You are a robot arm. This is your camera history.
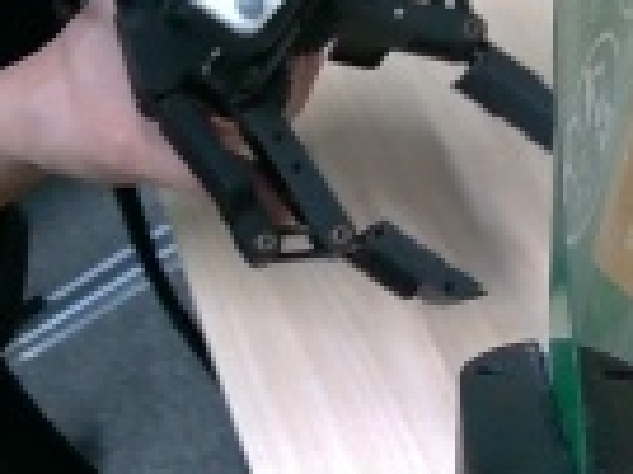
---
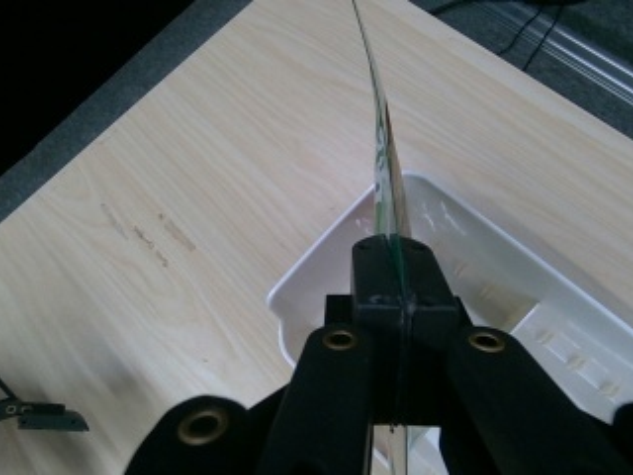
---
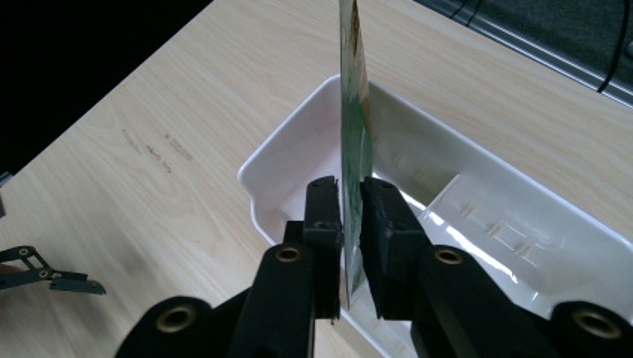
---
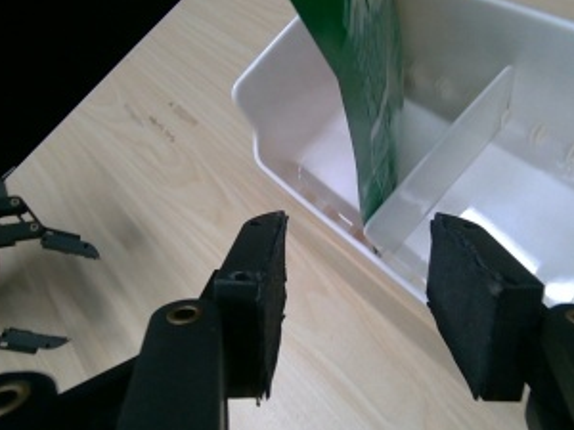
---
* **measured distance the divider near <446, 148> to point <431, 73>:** 88 mm.
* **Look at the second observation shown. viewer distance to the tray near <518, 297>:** 280 mm.
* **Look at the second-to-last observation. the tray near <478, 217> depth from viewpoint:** 273 mm.
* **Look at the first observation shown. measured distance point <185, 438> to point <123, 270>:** 306 mm.
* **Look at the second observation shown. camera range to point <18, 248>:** 413 mm.
